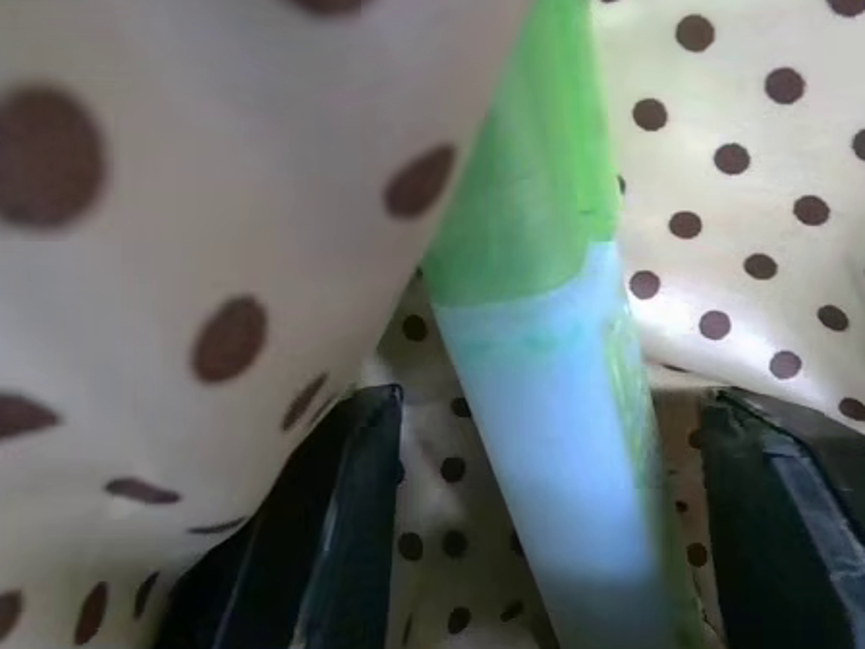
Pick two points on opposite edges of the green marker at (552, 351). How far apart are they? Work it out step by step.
Physical size: about 2.1 cm
Endpoints: (455, 367), (638, 338)
Size in the image = sqrt((638 - 455)^2 + (367 - 338)^2) = 185 px
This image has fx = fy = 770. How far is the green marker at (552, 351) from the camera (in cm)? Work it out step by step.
Distance = focal length * physical size / size in the image = 770 * 2.1 / 185 = 8.7 cm
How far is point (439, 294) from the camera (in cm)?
8.0
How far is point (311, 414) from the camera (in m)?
0.068
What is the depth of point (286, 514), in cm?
6.9
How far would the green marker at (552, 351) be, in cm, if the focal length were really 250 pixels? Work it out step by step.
Distance = focal length * physical size / size in the image = 250 * 2.1 / 185 = 2.8 cm
